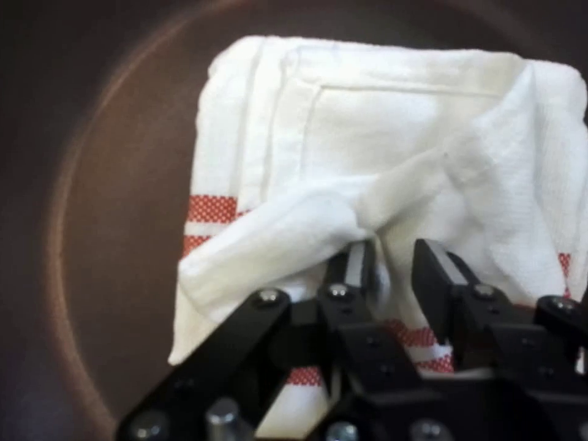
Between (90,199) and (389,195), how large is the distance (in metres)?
0.122

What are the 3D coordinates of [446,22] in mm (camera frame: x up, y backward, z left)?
(81, -182, -62)

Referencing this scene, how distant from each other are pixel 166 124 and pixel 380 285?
0.108 meters

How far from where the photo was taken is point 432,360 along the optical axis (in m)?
0.157

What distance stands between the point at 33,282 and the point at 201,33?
123 mm

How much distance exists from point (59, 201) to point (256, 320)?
12.2cm

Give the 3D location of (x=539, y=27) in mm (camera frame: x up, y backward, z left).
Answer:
(77, -176, -98)

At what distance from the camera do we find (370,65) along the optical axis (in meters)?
0.157

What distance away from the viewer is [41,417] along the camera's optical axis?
182 millimetres

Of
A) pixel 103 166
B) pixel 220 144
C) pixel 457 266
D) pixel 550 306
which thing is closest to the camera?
pixel 550 306

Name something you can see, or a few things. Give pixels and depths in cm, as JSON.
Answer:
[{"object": "towel", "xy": [399, 152], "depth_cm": 15.7}]

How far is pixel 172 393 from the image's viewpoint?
87 millimetres

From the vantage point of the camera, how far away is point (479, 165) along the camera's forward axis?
147 millimetres

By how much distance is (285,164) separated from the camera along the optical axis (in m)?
0.158

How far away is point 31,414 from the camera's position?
0.180 metres

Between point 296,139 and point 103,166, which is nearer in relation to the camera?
point 296,139

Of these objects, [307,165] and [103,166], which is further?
[103,166]

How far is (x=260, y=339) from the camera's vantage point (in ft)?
0.340
